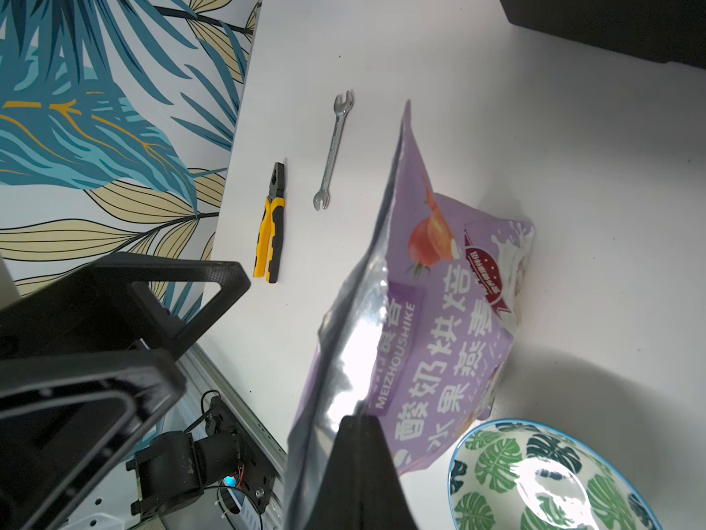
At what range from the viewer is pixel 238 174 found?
56.8 cm

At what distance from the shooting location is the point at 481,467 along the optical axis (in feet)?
0.82

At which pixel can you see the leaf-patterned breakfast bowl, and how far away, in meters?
(538, 482), 0.240 meters

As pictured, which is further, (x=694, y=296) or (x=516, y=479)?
(x=516, y=479)

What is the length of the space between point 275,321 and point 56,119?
45.0 centimetres

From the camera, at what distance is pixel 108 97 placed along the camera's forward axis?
503 mm

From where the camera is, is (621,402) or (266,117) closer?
(621,402)

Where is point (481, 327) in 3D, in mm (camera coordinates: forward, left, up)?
(147, -64, -28)

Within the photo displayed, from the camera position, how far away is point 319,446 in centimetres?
10.0

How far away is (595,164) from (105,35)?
27.37 inches

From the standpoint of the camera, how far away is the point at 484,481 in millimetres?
250

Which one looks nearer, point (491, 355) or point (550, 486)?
point (491, 355)

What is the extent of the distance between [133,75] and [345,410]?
0.67 m

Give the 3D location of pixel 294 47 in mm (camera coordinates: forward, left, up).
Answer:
(478, 94, 328)

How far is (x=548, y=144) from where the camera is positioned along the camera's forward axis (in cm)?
24.6

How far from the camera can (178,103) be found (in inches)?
22.65

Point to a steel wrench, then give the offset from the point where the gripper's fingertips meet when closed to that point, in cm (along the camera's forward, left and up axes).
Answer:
(332, 146), offset (31.0, 2.9, 20.0)

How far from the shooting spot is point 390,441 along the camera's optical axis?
122mm

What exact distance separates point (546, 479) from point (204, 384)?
0.57 metres
